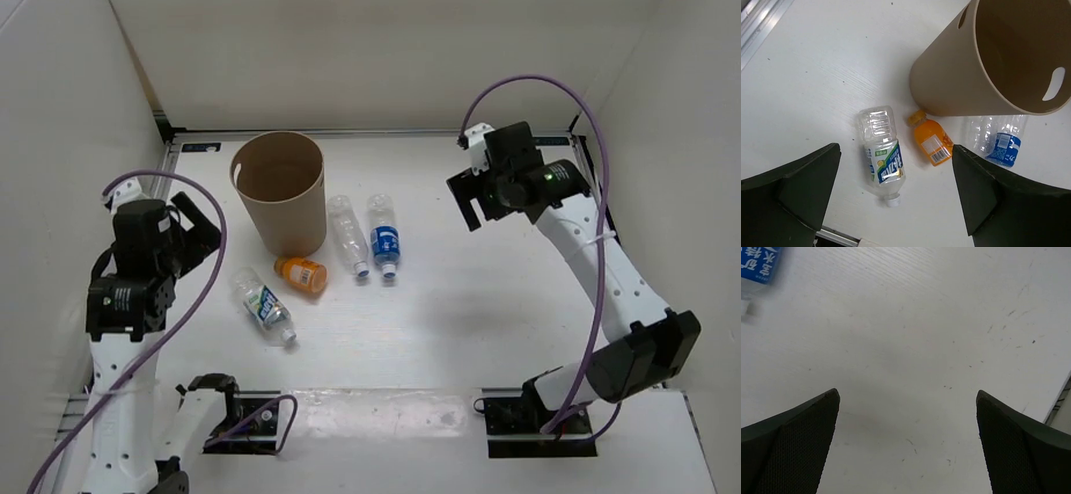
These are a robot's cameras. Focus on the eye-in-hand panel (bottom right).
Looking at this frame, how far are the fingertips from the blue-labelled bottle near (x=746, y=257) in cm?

24.6

